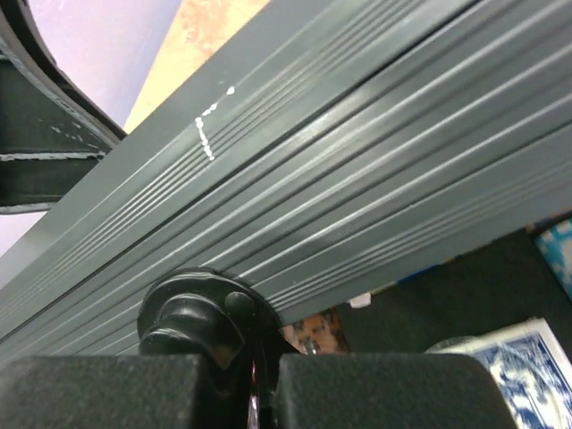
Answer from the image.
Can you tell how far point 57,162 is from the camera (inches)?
6.5
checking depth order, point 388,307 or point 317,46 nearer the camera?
point 317,46
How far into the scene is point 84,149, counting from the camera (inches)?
6.7
